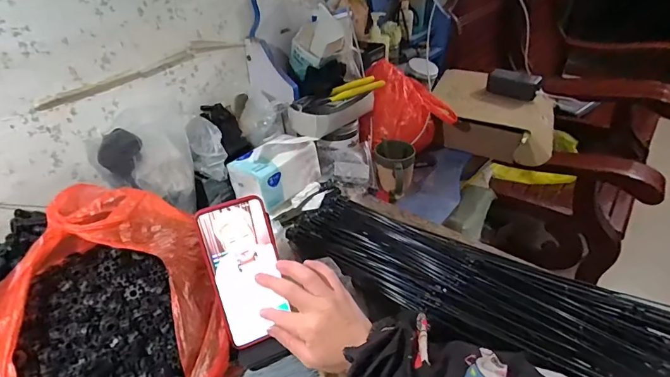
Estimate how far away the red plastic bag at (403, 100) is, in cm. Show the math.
Edges: (359, 121), (457, 121)
True span parallel to the image plane ≈ 22.2 cm
Apparent span = 457 - 359 = 98 px
Focal length ≈ 400 px
Distance = focal length × true span / apparent span = 400 × 22.2 / 98 = 90.6 cm
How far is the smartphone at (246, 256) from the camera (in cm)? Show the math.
Edges: (228, 202), (265, 339)
True span parallel to the image plane ≈ 16.0 cm
Apparent span = √((265 - 228)² + (339 - 202)²) = 142 px
Distance = focal length × true span / apparent span = 400 × 16.0 / 142 = 45.1 cm
